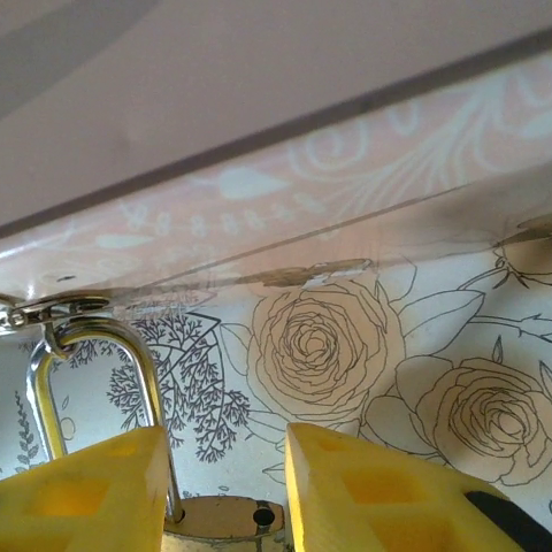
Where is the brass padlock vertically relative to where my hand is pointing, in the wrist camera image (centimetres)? down: 3.7 centimetres
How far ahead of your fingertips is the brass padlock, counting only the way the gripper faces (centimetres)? about 0.8 centimetres
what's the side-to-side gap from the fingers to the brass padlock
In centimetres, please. left: 0.6 centimetres
